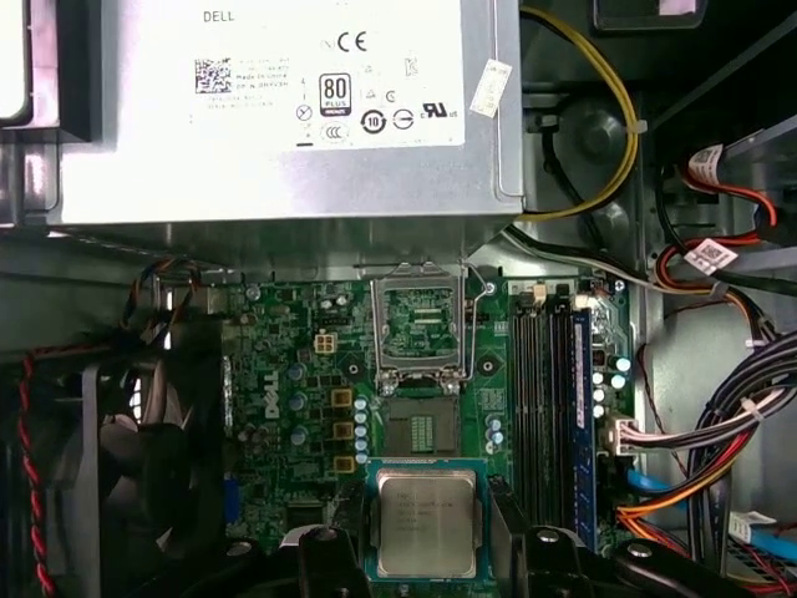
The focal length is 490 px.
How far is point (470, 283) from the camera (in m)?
0.276
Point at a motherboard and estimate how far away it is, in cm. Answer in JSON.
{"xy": [416, 385], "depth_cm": 27.4}
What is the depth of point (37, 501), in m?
0.129
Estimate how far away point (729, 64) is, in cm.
21.3
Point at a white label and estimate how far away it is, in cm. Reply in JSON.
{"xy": [300, 75], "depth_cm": 13.5}
